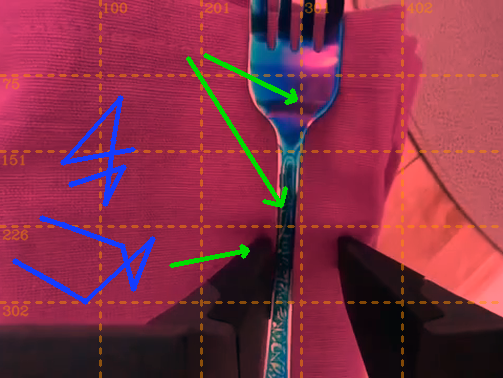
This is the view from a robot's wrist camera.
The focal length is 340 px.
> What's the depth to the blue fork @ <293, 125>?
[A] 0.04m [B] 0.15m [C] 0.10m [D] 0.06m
[C]
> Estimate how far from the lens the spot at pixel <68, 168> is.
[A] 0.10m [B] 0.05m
[A]
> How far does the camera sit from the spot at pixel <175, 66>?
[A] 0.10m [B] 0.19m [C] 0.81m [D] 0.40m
[A]
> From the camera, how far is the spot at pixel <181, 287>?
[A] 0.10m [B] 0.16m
[A]
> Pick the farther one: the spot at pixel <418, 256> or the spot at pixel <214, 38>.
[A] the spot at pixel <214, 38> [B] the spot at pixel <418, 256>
[B]
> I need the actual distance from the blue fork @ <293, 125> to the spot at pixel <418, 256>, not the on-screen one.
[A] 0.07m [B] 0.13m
[A]
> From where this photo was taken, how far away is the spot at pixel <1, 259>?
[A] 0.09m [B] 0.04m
[A]
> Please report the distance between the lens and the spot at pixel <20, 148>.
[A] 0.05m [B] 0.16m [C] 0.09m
[C]
